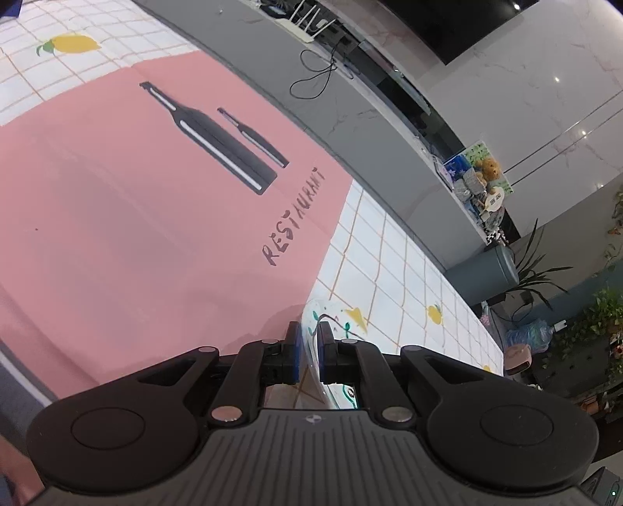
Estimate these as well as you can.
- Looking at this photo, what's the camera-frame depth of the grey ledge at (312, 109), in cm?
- 117.7cm
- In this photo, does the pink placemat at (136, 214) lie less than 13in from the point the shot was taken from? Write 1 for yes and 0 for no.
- 1
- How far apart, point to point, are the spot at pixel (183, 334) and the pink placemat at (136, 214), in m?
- 0.083m
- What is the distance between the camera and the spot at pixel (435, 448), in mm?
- 45mm
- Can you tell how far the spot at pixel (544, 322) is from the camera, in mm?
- 1764mm
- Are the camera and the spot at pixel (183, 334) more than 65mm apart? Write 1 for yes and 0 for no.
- 1
